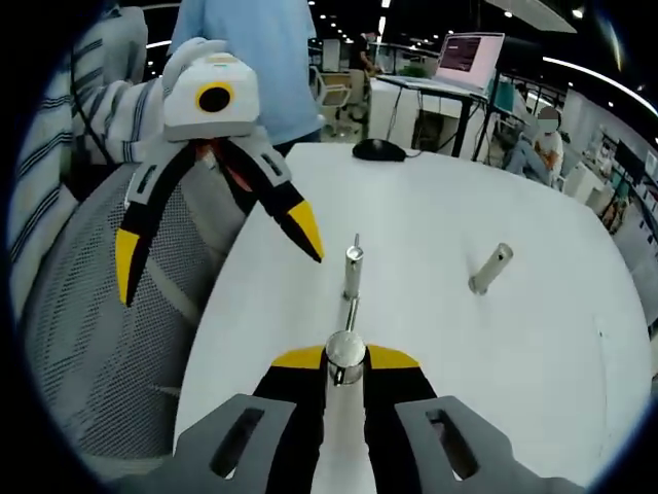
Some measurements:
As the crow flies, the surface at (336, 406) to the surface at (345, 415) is 1.1 centimeters.
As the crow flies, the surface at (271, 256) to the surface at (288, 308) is 7.0 centimeters.
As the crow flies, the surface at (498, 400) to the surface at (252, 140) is 32.1 centimeters.
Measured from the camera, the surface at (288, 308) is 19.9 centimeters away.
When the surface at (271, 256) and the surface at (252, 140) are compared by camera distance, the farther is the surface at (271, 256).
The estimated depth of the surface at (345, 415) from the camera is 13.4 centimeters.
